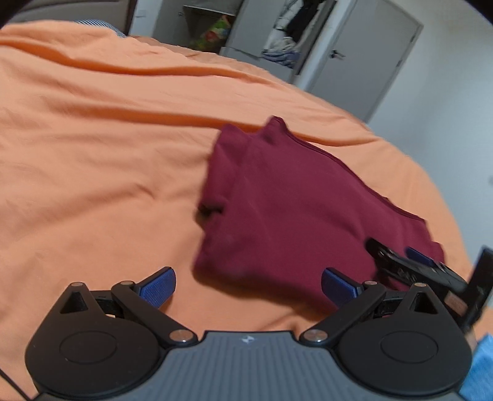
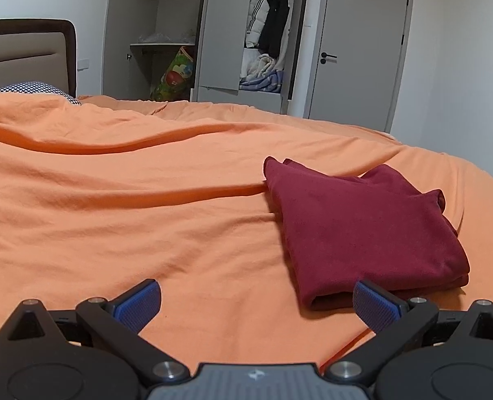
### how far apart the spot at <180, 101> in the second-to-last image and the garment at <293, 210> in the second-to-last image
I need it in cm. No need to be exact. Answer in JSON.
{"result_cm": 28}

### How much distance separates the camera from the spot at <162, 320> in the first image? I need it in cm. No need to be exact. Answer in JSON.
{"result_cm": 7}

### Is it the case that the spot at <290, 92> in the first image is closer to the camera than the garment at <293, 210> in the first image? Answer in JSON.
{"result": false}

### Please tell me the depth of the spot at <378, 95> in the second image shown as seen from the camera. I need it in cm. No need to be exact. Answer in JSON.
{"result_cm": 265}

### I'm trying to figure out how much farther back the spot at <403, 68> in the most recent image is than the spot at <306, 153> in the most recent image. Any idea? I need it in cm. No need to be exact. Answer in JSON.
{"result_cm": 181}

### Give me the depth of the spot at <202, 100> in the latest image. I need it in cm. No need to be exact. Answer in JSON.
{"result_cm": 286}

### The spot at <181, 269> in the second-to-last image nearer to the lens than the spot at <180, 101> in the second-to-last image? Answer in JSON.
{"result": true}

